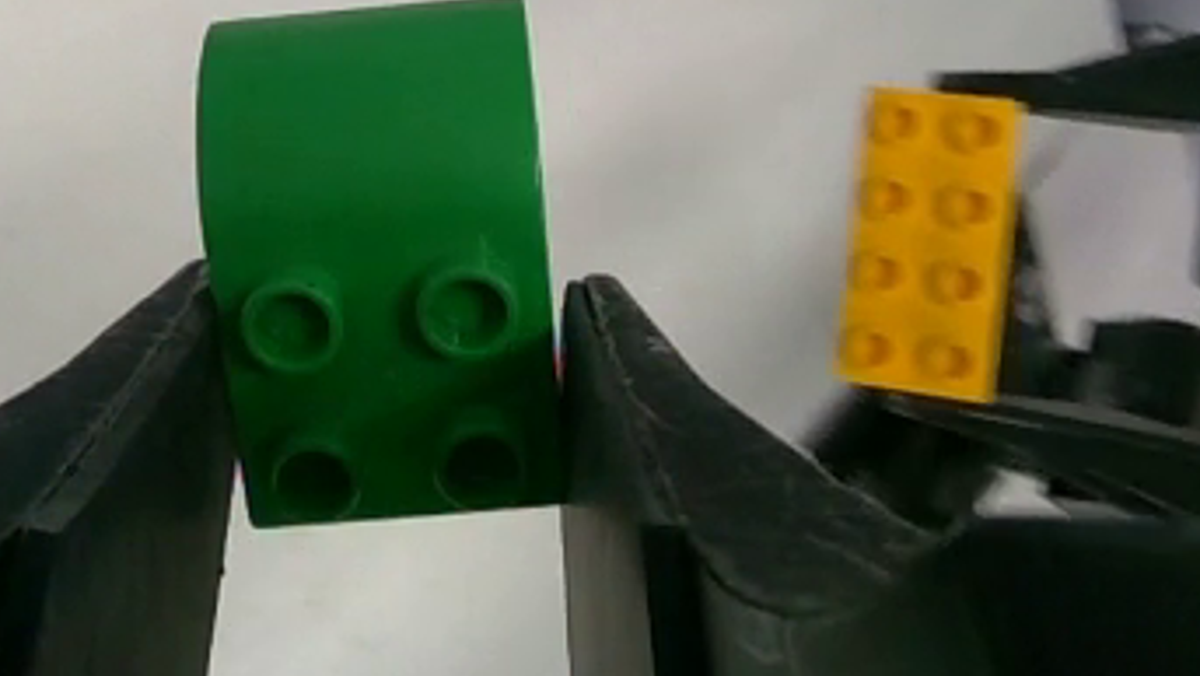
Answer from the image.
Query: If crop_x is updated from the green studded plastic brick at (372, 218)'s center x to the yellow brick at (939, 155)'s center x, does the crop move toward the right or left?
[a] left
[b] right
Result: [b]
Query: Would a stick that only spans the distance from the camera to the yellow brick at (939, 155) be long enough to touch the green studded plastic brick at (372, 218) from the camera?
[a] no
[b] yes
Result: [b]
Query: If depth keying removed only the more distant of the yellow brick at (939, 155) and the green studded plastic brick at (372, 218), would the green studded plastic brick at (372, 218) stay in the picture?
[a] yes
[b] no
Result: [a]
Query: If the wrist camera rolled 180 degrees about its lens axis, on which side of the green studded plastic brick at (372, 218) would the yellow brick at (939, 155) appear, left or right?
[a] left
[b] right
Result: [a]
